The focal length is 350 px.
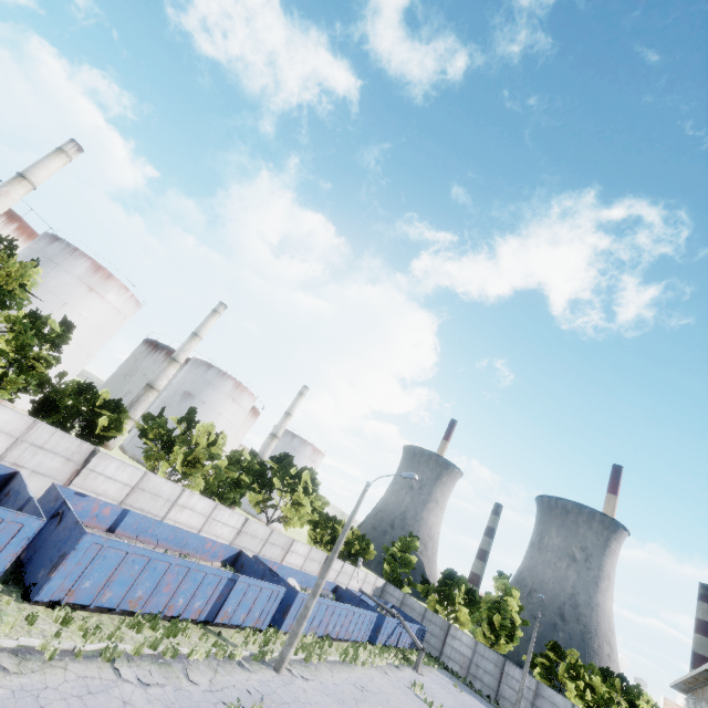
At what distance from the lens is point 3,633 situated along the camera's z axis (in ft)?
30.5

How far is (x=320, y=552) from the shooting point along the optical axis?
1289 inches

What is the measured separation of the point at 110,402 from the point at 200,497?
8.02 metres

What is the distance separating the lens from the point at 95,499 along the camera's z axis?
1546cm

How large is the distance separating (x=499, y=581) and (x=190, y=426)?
37.8 m

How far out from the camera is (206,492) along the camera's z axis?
2878cm

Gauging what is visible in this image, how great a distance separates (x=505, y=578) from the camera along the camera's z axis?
40500 mm

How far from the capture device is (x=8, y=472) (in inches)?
516

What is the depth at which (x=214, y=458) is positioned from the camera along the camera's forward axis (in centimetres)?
2636

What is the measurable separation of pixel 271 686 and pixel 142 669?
5.86 metres

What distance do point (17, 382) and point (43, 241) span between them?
97.9 ft

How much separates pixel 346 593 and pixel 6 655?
1035 inches

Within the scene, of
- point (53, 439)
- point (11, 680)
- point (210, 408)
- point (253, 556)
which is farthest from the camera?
point (210, 408)

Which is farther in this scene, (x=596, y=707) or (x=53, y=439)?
(x=596, y=707)

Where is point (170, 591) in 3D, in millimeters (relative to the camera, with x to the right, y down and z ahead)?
(-7346, 9521, 14203)

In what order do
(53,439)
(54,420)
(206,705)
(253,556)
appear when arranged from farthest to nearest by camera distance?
(253,556)
(54,420)
(53,439)
(206,705)

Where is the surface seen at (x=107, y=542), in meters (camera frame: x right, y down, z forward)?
(-8.41, 6.44, 12.09)

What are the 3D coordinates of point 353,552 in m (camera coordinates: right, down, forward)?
(-0.07, 23.49, 41.88)

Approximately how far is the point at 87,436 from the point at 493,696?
42354 millimetres

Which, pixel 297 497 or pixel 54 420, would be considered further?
pixel 297 497

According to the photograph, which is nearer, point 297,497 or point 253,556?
point 253,556

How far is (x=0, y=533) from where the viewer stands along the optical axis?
9.95 m

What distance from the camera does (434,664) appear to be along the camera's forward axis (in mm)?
34344
